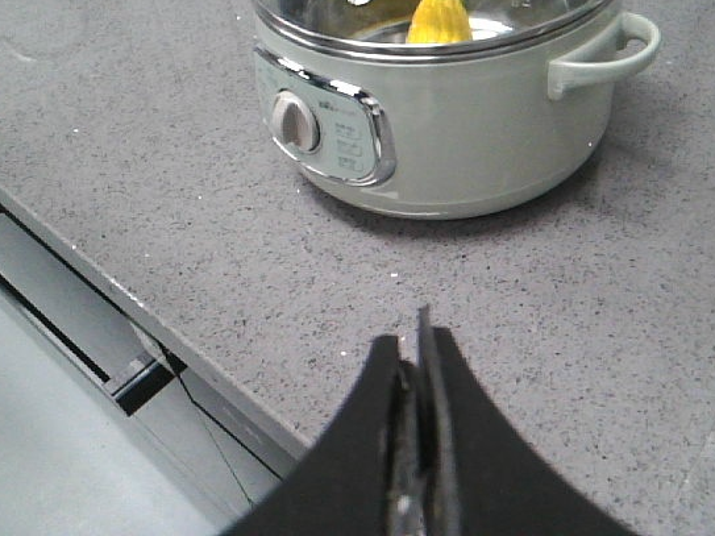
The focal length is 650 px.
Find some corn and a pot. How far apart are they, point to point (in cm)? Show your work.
Corn: at (439, 21), depth ≈ 45.3 cm
Pot: at (439, 67), depth ≈ 33.8 cm
Offset across the image ≈ 5.7 cm
Depth offset = 45.3 - 33.8 = 11.5 cm
Straight-line distance = sqrt(offset across the image^2 + depth offset^2) = sqrt(5.7^2 + 11.5^2) = 12.8 cm
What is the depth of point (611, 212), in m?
0.434
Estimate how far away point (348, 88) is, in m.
0.356
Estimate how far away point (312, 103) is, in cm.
37.2
